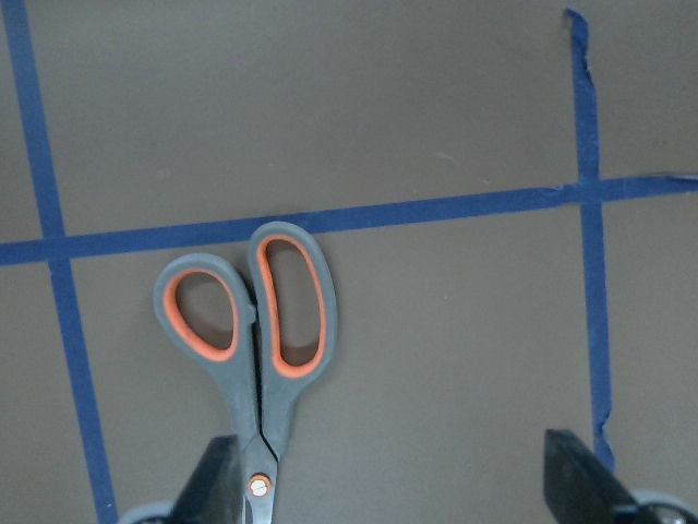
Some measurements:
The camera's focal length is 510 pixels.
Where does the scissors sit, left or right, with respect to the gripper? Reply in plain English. Pretty sure it's left.
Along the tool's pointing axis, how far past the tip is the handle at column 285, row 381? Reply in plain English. Roughly 6.3 cm.
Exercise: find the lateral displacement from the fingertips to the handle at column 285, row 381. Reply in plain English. 4.2 cm left, roughly.
